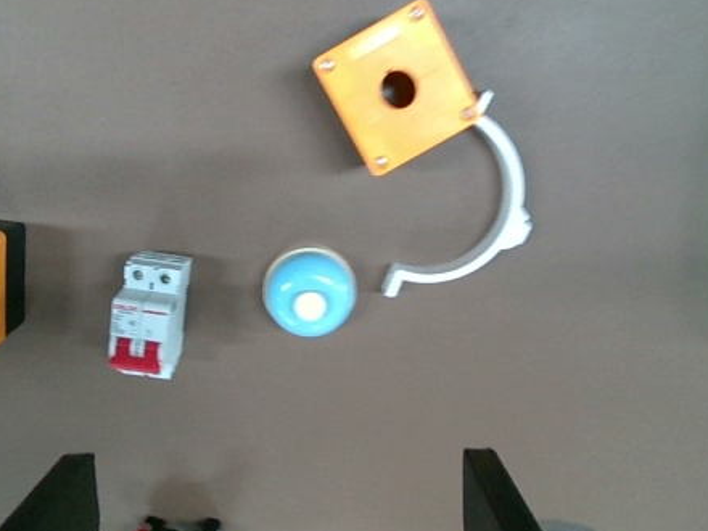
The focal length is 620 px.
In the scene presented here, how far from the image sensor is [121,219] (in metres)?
0.427

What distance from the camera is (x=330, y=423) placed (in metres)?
0.480

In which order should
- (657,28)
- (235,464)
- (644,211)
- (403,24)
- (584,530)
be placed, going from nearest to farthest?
(403,24) < (657,28) < (644,211) < (235,464) < (584,530)

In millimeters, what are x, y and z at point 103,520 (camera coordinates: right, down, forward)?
(-199, 202, 491)

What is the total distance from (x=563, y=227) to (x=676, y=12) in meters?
0.160

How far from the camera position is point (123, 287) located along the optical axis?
39.7cm

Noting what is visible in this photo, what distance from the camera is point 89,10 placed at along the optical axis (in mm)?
389

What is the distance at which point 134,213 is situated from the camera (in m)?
0.426

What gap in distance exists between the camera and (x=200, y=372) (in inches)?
18.19

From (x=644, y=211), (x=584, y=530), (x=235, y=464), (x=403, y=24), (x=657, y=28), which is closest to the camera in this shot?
(x=403, y=24)

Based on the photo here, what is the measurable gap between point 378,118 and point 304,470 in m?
0.282

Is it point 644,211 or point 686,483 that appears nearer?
point 644,211

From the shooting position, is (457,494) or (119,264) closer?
(119,264)

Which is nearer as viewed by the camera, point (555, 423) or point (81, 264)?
point (81, 264)

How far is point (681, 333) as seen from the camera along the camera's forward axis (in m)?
0.478

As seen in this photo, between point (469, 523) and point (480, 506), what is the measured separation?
0.054ft

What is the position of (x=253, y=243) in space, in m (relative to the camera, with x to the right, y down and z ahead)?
(-0.072, -0.016, 0.438)

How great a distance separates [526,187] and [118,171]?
0.284 m

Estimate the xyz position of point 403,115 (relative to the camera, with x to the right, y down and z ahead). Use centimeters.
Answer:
(2.8, -8.7, 36.0)

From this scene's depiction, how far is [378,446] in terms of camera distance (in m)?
0.488

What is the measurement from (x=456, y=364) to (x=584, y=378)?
0.099 meters

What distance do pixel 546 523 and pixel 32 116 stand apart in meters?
0.495

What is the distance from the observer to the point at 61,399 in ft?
1.512
